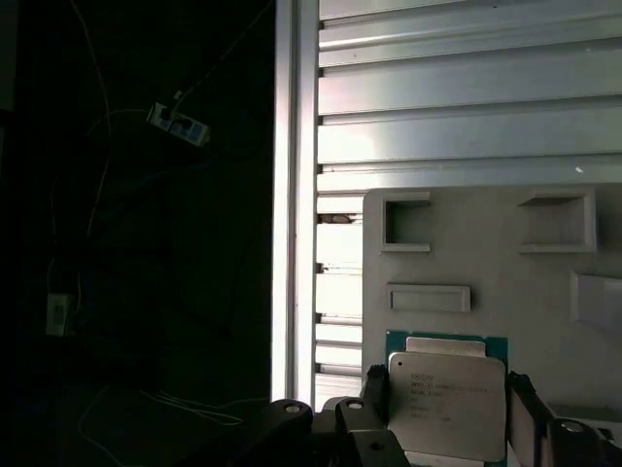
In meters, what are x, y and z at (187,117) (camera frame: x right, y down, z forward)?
(-0.394, -0.399, 1.239)

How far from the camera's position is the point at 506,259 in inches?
10.53

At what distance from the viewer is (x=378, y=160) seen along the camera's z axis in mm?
298

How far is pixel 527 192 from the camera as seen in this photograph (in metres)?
0.266

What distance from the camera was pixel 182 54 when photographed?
125.0 cm

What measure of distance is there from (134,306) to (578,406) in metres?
1.272

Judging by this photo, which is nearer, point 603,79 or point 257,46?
point 603,79

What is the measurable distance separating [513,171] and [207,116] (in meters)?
1.114

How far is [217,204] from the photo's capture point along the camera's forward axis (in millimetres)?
1204

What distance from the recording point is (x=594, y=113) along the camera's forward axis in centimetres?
26.2

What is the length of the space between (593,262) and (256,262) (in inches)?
38.55

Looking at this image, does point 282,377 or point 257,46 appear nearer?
point 282,377

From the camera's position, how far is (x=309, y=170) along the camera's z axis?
31.2cm

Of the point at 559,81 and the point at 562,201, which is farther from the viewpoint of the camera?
the point at 559,81

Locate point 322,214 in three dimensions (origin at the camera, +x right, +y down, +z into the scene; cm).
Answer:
(1.0, -2.1, 31.2)

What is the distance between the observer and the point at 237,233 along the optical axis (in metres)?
1.185

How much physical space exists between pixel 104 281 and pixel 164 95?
0.656 metres

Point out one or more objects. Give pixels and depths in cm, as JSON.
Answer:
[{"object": "cpu", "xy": [447, 405], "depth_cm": 14.7}, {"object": "grey plastic tray", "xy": [486, 264], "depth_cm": 27.1}]
